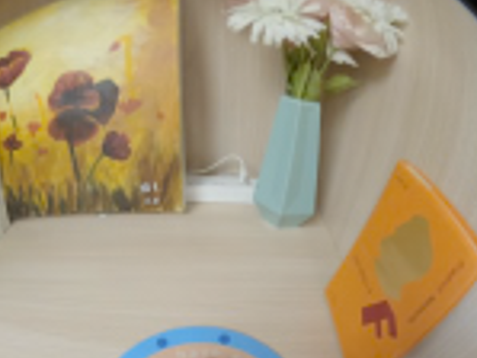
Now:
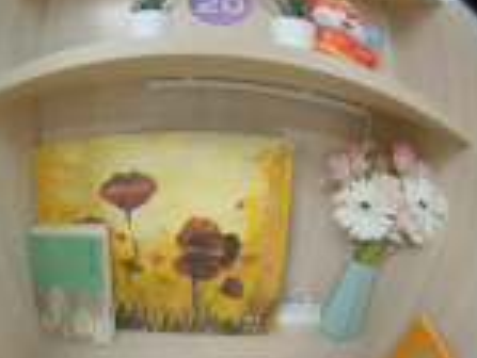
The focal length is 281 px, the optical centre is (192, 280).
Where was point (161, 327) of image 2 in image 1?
[48, 209]
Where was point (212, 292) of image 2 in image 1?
[93, 155]
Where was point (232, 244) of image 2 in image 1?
[108, 92]
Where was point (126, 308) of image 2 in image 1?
[14, 193]
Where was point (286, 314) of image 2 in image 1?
[208, 189]
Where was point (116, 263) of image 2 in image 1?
[1, 145]
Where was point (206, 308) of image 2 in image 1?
[89, 177]
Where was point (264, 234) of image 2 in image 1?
[146, 74]
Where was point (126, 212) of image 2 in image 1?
[4, 89]
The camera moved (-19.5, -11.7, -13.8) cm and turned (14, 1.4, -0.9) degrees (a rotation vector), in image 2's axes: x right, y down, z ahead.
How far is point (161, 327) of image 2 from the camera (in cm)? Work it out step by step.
Same point in image 1: (48, 209)
Lens distortion: too large to triangulate
Estimated depth ≈ 58.2 cm
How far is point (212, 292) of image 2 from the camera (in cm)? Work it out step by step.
Same point in image 1: (93, 155)
Lens distortion: too large to triangulate
Estimated depth ≈ 54.3 cm
